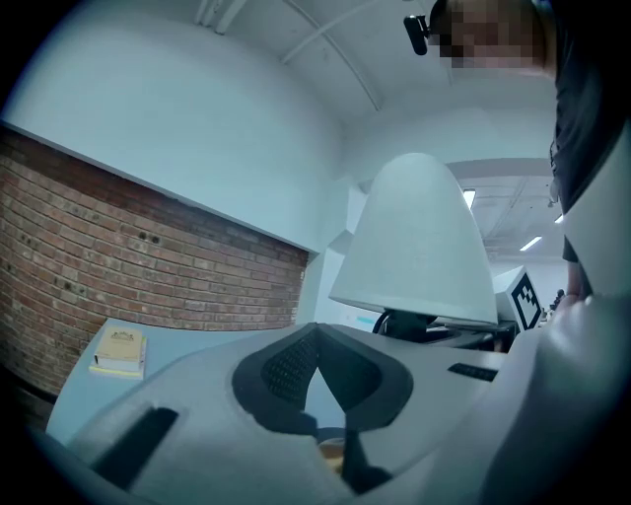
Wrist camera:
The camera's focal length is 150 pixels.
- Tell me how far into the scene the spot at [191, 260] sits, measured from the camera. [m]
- 0.679 meters
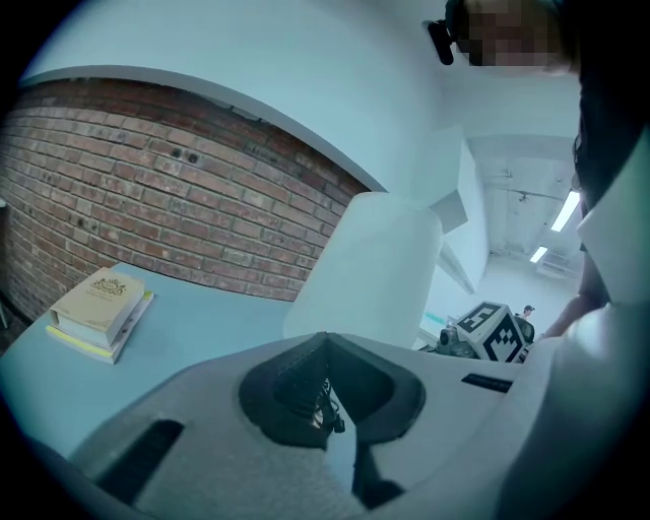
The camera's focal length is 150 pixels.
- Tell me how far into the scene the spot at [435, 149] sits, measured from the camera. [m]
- 0.756 meters
